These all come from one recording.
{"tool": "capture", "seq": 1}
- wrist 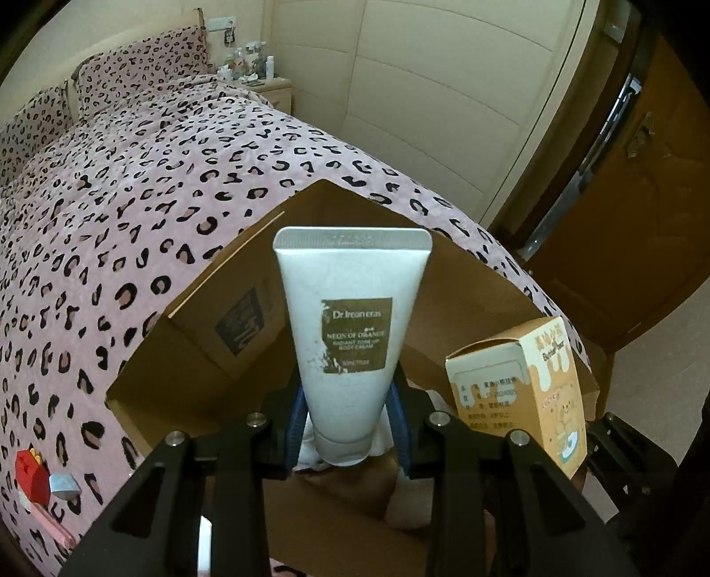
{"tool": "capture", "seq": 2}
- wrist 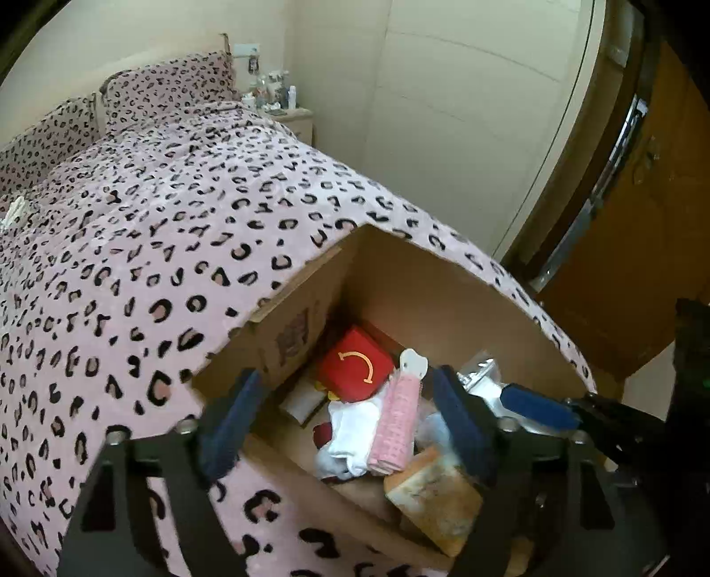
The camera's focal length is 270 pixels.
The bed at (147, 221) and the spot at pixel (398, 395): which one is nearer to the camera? the spot at pixel (398, 395)
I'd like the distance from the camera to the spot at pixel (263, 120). 80.3 centimetres
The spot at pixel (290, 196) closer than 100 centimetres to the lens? yes
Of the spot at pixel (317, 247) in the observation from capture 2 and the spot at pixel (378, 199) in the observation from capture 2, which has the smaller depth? the spot at pixel (317, 247) in the observation from capture 2
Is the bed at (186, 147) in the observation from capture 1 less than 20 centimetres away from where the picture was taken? no
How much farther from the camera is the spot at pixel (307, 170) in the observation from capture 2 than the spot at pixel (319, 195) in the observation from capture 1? 42.0 centimetres
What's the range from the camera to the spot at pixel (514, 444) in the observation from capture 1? 6.0 centimetres
